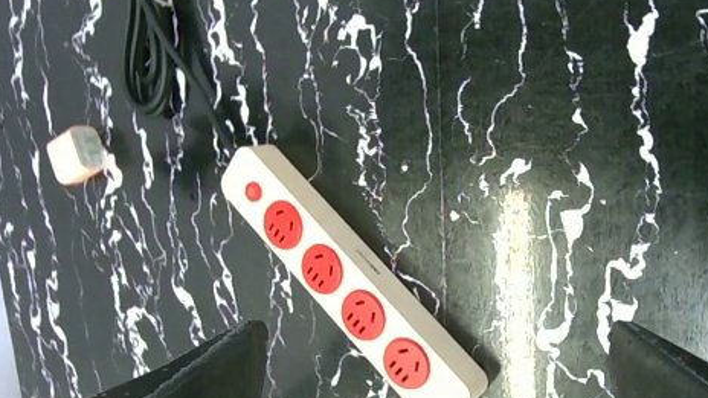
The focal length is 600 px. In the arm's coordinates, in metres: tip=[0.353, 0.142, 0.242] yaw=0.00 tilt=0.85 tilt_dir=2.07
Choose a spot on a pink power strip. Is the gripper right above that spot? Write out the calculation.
Pink power strip: pixel (438, 378)
Going straight down, the gripper lands at: (627, 234)
Error right in the image ≈ -0.112 m
Error up in the image ≈ -0.098 m
Image right, in the arm's axes = (cos(yaw), sin(yaw)) = (cos(0.00), sin(0.00)) = (1.000, 0.000)
Image up, in the arm's axes = (-sin(yaw), cos(yaw)) = (0.000, 1.000)
Move = error right × image right + error up × image up = -0.112 × (1.000, 0.000) + (-0.098) × (0.000, 1.000) = (-0.112, -0.098) m
New position = tip + move = (0.353, 0.142) + (-0.112, -0.098) = (0.241, 0.044) m
Length of the move = √((-0.112)² + (-0.098)²) = 0.149 m
Lined up (within 0.02 m)? 0.149 ≥ 0.02, so no
